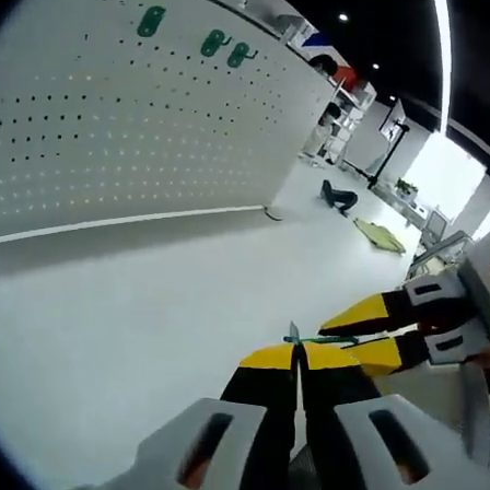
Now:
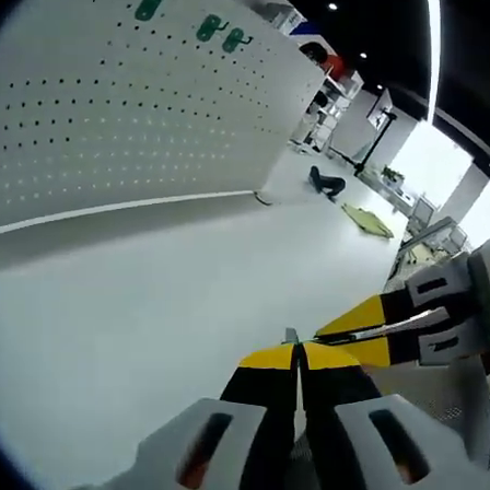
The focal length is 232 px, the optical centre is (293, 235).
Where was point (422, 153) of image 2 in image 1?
[436, 164]
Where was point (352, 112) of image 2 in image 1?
[366, 123]
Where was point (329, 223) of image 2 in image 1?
[340, 238]
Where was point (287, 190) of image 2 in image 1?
[298, 205]
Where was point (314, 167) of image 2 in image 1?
[326, 181]
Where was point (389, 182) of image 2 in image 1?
[403, 194]
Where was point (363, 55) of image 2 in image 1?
[376, 65]
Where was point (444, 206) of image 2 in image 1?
[457, 218]
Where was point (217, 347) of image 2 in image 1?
[218, 363]
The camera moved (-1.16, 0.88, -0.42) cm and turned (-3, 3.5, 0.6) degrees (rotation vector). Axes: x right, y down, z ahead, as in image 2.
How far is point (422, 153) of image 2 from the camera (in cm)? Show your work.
In image 1: (436, 164)
Lens distortion: too large to triangulate
Depth by eye ≈ 471.6 cm
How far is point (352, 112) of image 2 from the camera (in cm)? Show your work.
In image 1: (366, 123)
Lens distortion: too large to triangulate
Depth by eye ≈ 502.4 cm
